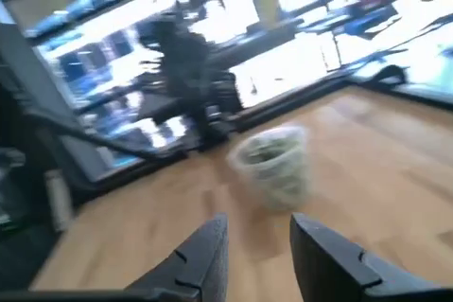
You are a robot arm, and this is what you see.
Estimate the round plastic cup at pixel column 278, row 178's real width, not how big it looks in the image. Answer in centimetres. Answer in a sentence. Edge to edge, the round plastic cup at pixel column 278, row 178 spans 9 centimetres.
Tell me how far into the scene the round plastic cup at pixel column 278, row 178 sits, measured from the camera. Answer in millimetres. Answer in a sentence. The camera is separated from the round plastic cup at pixel column 278, row 178 by 383 millimetres.
